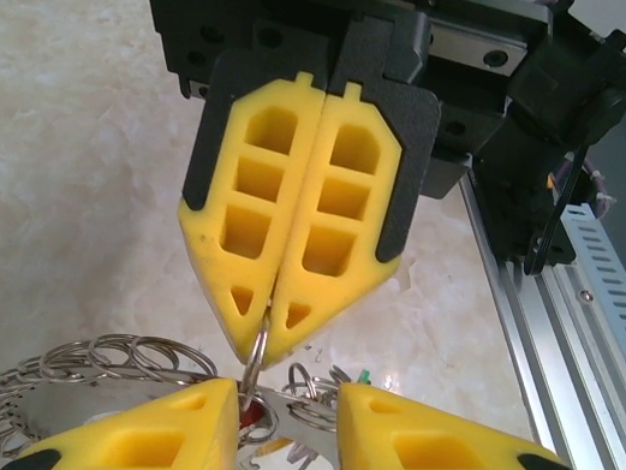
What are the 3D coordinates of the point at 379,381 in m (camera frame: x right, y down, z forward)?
(0.042, 0.093, 0.304)

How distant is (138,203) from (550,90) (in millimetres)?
313

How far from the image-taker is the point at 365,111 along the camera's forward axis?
0.11 metres

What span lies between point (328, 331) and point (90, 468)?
264 mm

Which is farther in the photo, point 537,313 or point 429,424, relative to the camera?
point 537,313

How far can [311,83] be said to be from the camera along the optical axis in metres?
0.11

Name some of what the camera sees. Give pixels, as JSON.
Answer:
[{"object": "round grey metal keyring", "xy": [77, 373]}]

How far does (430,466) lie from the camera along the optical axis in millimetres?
74

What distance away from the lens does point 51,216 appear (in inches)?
12.71

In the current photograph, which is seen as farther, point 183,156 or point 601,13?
point 183,156

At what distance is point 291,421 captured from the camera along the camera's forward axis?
123 millimetres

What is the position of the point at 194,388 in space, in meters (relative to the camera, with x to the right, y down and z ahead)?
(-0.021, 0.028, 0.084)

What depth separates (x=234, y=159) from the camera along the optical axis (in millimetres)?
103

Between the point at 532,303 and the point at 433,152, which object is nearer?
the point at 433,152

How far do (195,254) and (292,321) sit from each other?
26 millimetres

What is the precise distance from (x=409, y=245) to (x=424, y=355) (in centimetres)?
9.1

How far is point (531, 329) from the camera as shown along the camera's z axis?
13.95 inches

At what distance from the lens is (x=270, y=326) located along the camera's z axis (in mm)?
102
